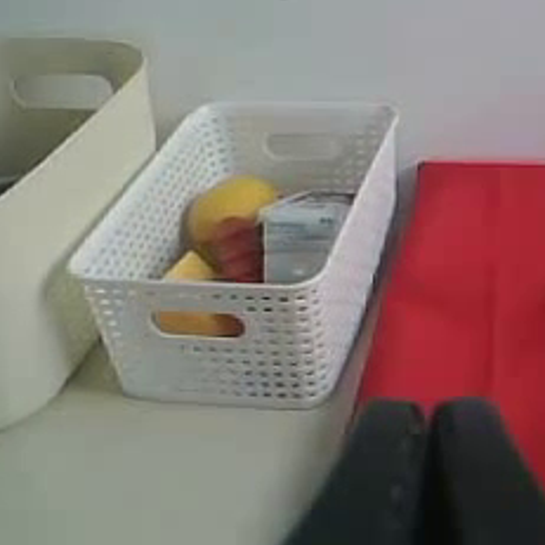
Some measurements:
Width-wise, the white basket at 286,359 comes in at 0.18 m.
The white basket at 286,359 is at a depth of 0.63 m.
